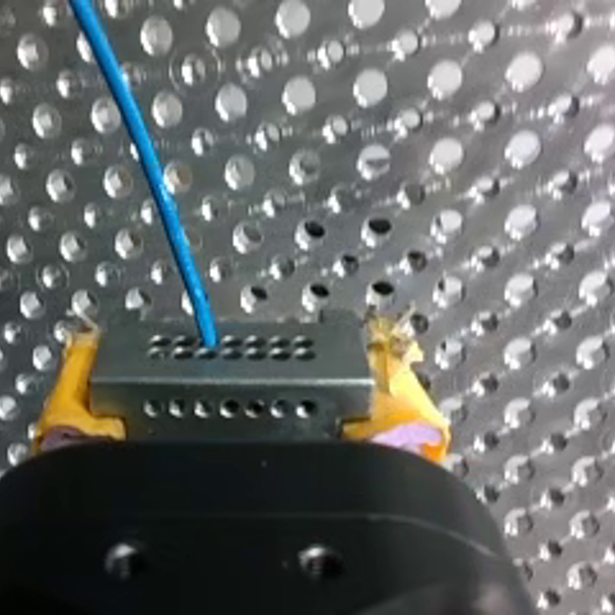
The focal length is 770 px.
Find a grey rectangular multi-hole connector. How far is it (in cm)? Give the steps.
Location: (270, 388)
Endpoints: (90, 387), (369, 374)
Size in the image = √((369 − 90)² + (387 − 374)²) = 279 px
Real size ≈ 4.3 cm
Distance = focal length × real size ÷ size in the image = 770 × 4.3 ÷ 279 = 11.9 cm
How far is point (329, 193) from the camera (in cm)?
22.9
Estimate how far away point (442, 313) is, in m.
0.235
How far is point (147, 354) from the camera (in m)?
0.124
